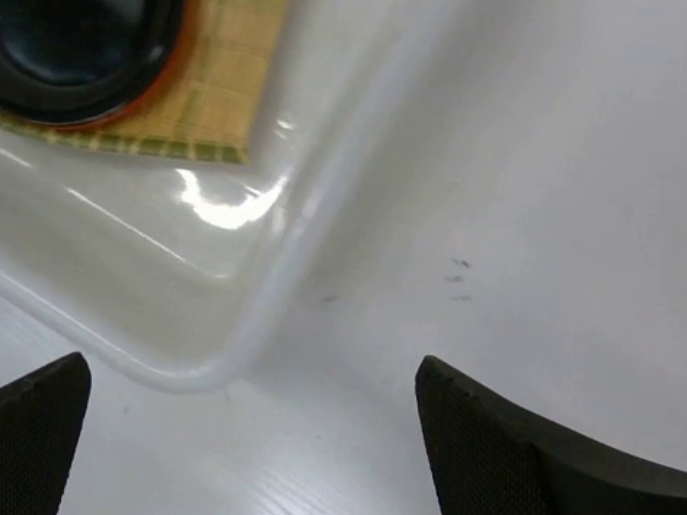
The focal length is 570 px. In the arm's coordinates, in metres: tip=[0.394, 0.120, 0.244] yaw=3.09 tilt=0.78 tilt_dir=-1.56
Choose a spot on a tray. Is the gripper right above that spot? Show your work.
Tray: pixel (322, 77)
Going straight down, the gripper lands at: (288, 289)
Error right in the picture ~ 0.020 m
Error up in the picture ~ 0.133 m
Picture right, in the arm's axes = (cos(yaw), sin(yaw)) = (cos(3.09), sin(3.09)) = (-0.999, 0.052)
Picture up, in the arm's axes = (-sin(yaw), cos(yaw)) = (-0.052, -0.999)
Move = error right * picture right + error up * picture up = 0.020 * (-0.999, 0.052) + 0.133 * (-0.052, -0.999) = (-0.027, -0.132) m
New position = tip + move = (0.394, 0.120) + (-0.027, -0.132) = (0.367, -0.012) m
Length of the move = sqrt((-0.027)**2 + (-0.132)**2) = 0.135 m
Lined up (within 0.02 m)? 0.135 >= 0.02, so no
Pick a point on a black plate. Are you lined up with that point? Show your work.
Black plate: pixel (57, 22)
Going straight down, the gripper lands at: (288, 289)
Error right in the picture ~ -0.132 m
Error up in the picture ~ 0.157 m
Picture right, in the arm's axes = (cos(yaw), sin(yaw)) = (cos(3.09), sin(3.09)) = (-0.999, 0.052)
Picture up, in the arm's axes = (-sin(yaw), cos(yaw)) = (-0.052, -0.999)
Move = error right * picture right + error up * picture up = -0.132 * (-0.999, 0.052) + 0.157 * (-0.052, -0.999) = (0.124, -0.164) m
New position = tip + move = (0.394, 0.120) + (0.124, -0.164) = (0.518, -0.044) m
Length of the move = sqrt(0.124**2 + (-0.164)**2) = 0.206 m
Lined up (within 0.02 m)? 0.206 >= 0.02, so no
